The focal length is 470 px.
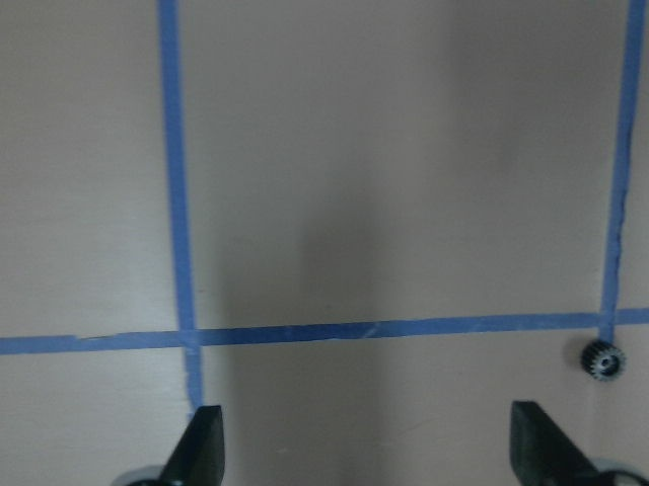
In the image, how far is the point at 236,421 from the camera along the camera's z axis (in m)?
0.279

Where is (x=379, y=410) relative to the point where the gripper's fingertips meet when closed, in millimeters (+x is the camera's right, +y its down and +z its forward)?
(19, 42, 121)

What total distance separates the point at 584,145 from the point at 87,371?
0.308 metres

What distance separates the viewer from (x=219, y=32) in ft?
0.796

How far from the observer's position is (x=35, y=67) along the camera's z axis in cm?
24.2

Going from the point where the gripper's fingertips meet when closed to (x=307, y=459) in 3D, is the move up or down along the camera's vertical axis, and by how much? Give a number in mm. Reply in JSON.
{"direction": "down", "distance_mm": 73}

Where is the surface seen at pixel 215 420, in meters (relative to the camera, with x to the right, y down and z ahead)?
(-0.032, 0.051, 0.135)

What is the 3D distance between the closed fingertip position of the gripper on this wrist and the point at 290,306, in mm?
115

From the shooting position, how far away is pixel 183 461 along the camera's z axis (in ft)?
0.371

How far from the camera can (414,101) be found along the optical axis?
0.825 ft

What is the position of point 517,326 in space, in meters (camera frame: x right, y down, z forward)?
(0.111, 0.048, 0.275)

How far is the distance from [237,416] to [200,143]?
15.9 centimetres

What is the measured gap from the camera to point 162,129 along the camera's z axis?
0.819 ft

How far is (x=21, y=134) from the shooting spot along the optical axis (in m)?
0.248

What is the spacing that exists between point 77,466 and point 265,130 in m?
0.228

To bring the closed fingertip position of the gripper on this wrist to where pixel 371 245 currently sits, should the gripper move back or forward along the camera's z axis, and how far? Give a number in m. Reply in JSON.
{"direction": "forward", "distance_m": 0.104}

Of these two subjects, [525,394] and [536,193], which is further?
[525,394]

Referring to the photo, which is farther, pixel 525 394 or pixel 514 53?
pixel 525 394

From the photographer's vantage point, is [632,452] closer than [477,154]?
No

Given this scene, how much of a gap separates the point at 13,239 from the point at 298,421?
0.625ft

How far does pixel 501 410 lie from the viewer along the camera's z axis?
28.4 centimetres

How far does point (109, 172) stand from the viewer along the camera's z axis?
9.94 inches

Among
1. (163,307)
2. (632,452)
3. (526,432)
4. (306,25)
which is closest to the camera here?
(526,432)

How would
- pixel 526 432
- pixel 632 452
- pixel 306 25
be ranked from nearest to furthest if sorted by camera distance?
pixel 526 432, pixel 306 25, pixel 632 452

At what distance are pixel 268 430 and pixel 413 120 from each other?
0.649 feet

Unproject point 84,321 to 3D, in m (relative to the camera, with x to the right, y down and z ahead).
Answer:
(-0.137, 0.043, 0.266)

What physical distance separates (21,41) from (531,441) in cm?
28.8
